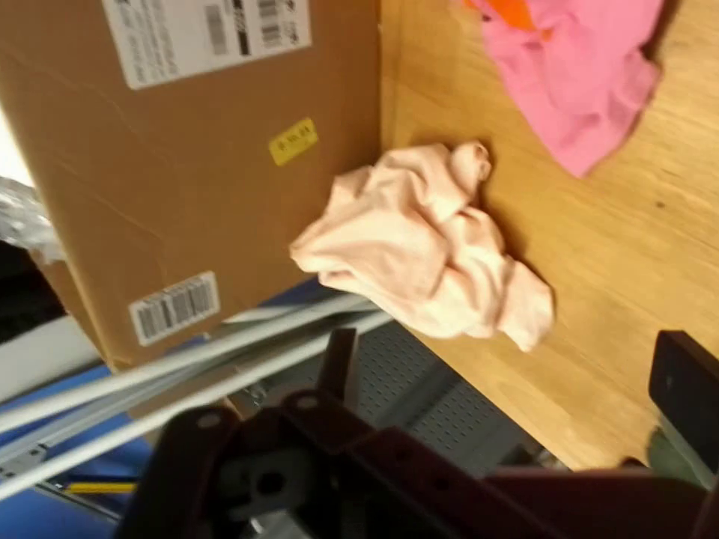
quick q: the spot at pixel (604, 166) farther from cam than the spot at pixel (535, 259)?
no

Which of the spot at pixel (582, 265) or the spot at pixel (602, 61) is the shorter distance from the camera?
spot at pixel (602, 61)

Could you estimate how far the spot at pixel (397, 216) is from the camera? (in cm) A rough figure will do.
47

Could you estimate how far the spot at pixel (216, 96) is from the camera? (in cm) A rough figure will do.
43

